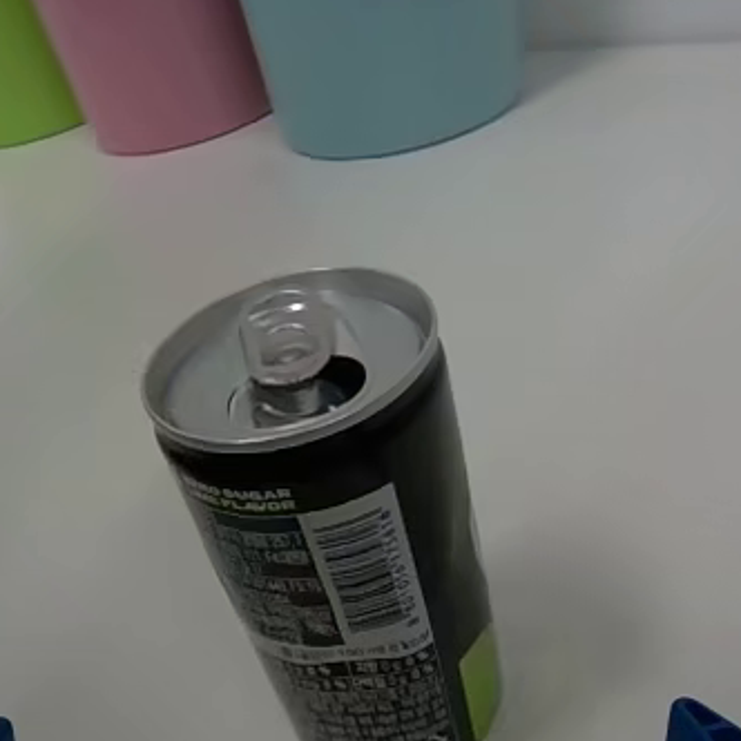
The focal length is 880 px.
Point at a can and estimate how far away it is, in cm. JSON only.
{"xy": [324, 463], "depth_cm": 13.6}
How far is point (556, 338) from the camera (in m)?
0.32
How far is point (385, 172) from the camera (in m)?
0.47
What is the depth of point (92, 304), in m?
0.42
